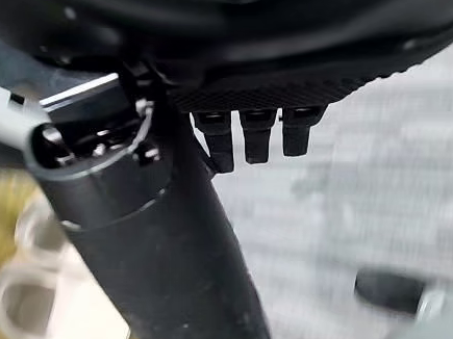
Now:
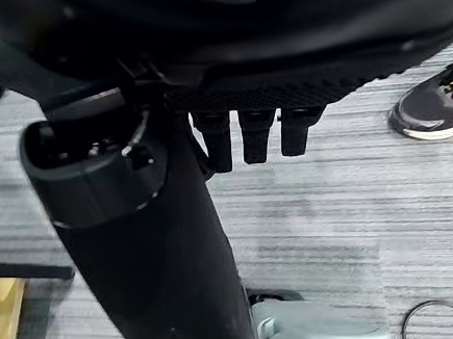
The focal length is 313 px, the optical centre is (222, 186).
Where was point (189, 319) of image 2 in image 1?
on the gripper
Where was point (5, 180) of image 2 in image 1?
hidden
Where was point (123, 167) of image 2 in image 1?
on the gripper
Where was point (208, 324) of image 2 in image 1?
on the gripper
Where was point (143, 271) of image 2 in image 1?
on the gripper
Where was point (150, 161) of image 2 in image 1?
on the gripper
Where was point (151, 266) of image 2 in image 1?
on the gripper
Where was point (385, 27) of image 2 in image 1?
on the gripper
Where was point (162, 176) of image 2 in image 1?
on the gripper
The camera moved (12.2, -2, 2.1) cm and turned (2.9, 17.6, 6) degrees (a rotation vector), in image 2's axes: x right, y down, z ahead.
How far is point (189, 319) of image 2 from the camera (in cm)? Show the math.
Same point in image 1: it moves with the camera, so can't triangulate
Estimated depth ≈ 8.2 cm
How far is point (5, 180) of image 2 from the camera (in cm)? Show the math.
Same point in image 1: hidden, so can't triangulate
Estimated depth ≈ 72.1 cm
